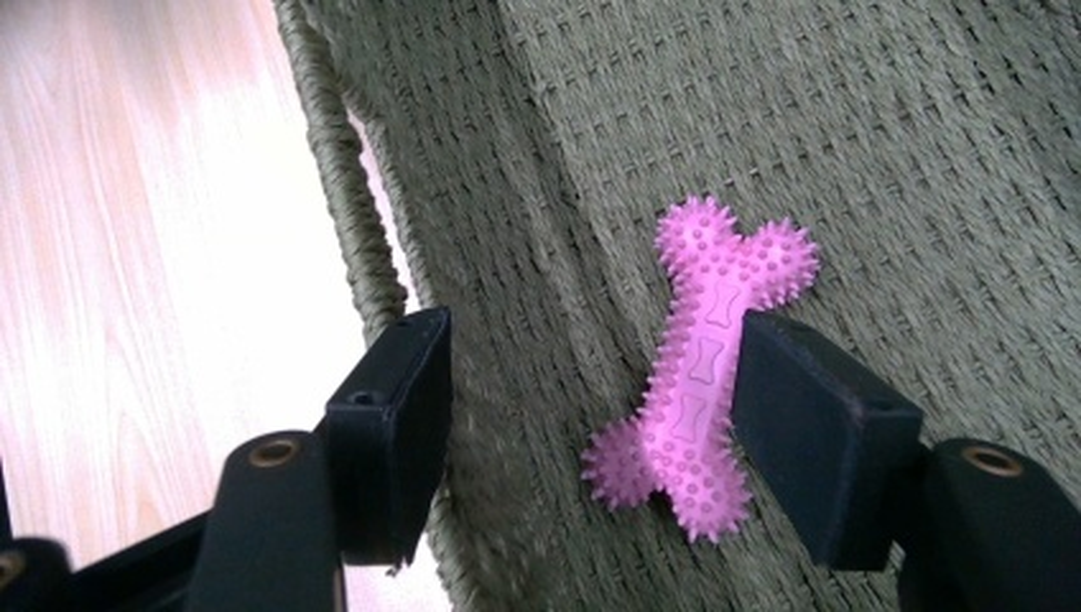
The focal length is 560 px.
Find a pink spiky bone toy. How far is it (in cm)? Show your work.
Pixel: (702, 371)
Edges: (663, 491), (743, 235)
Span in the image = √((743 - 663)² + (491 - 235)²) = 268 px
Physical span ≈ 9.3 cm
Depth = focal length · physical span / span in the image = 560 · 9.3 / 268 = 19.4 cm
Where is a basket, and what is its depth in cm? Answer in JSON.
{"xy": [893, 126], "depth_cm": 21.8}
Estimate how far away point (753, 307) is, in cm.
19.2
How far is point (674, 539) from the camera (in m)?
0.207
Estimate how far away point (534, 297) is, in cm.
23.1
